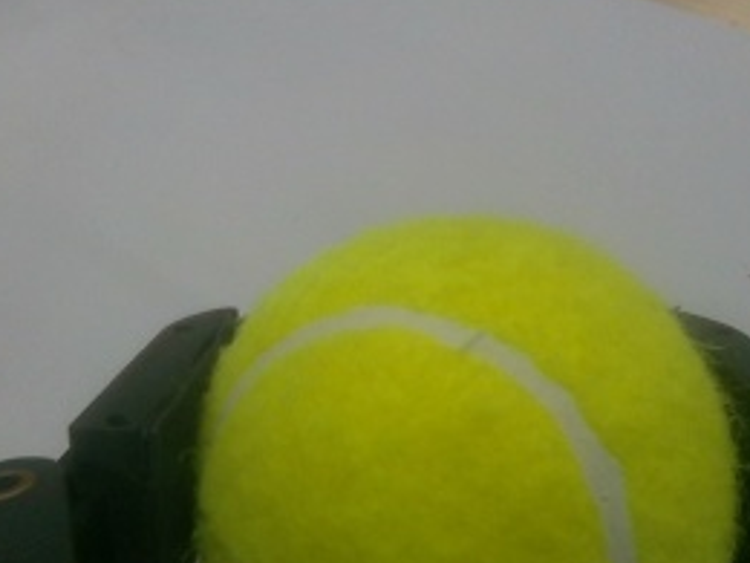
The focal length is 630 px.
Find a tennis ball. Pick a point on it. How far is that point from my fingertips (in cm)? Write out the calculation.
Where the fingertips would meet: pixel (438, 342), depth ≈ 11.2 cm
Tennis ball: pixel (468, 457), depth ≈ 5.8 cm
Forward = object depth - fingertip depth = 5.8 - 11.2 = -5.4 cm
Right of the fingertips ≈ -0.1 cm
Down from the fingertips ≈ 0.7 cm
Straight-line distance = sqrt(forward^2 + right^2 + down^2) = sqrt((-5.4)^2 + (-0.1)^2 + 0.7^2) = 5.4 cm
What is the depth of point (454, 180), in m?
0.173
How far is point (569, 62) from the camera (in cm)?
21.3
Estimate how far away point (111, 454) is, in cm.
6.3
